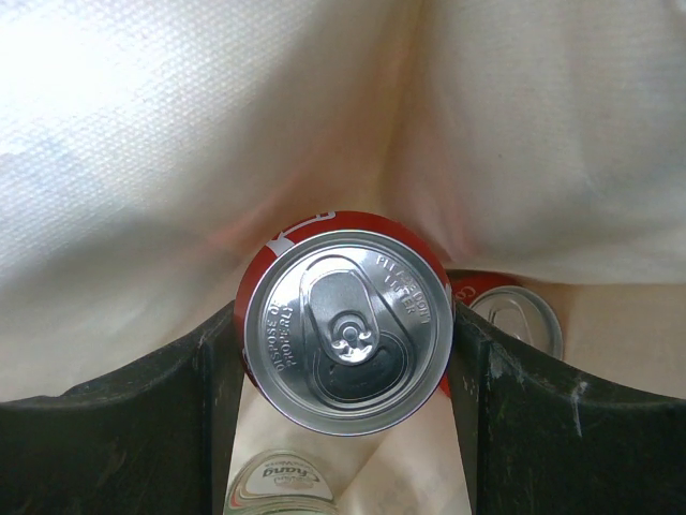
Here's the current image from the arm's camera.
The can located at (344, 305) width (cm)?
roughly 5.7 cm
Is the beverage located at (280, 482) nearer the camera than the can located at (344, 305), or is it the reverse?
Looks like the can.
